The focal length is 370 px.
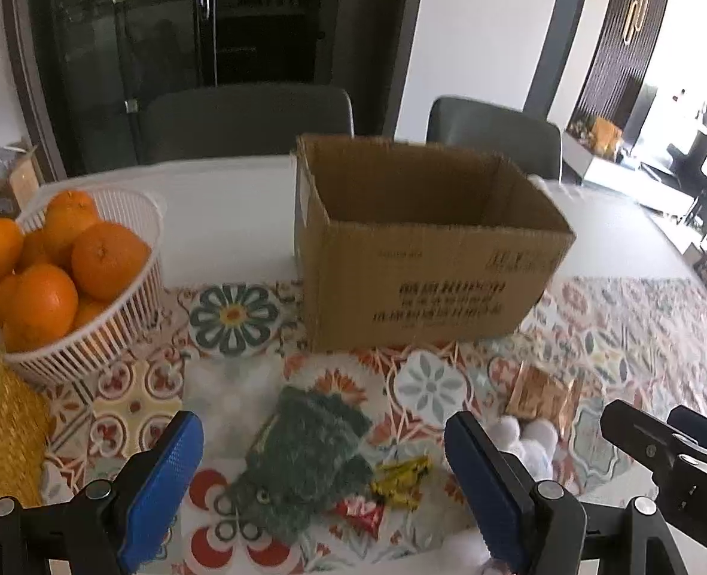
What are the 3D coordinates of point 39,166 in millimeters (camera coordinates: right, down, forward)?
(-1348, -580, 1111)

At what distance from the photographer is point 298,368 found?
13.14 inches

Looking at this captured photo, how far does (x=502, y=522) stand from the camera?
0.069m

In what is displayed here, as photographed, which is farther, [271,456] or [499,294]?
[499,294]

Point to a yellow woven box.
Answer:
(11, 426)

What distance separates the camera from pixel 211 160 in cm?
56.9

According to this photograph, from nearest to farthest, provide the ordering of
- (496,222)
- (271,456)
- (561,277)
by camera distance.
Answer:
1. (271,456)
2. (496,222)
3. (561,277)

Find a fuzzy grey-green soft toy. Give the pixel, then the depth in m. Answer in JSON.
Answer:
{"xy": [304, 462], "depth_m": 0.240}

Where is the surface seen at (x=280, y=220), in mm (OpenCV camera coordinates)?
(-95, -90, 477)

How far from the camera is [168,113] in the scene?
51.9 centimetres

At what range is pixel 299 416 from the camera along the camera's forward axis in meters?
0.268

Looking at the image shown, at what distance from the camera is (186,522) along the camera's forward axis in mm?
221

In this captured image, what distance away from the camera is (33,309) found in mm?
204

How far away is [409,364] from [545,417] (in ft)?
0.488

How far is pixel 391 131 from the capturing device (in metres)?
1.457

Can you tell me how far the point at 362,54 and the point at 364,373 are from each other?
4.957 ft

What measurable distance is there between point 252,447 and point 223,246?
260 mm

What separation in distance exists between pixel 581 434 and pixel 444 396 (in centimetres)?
17.2

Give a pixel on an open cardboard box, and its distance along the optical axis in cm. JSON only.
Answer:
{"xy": [418, 265], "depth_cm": 27.3}

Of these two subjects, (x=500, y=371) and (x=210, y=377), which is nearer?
(x=210, y=377)
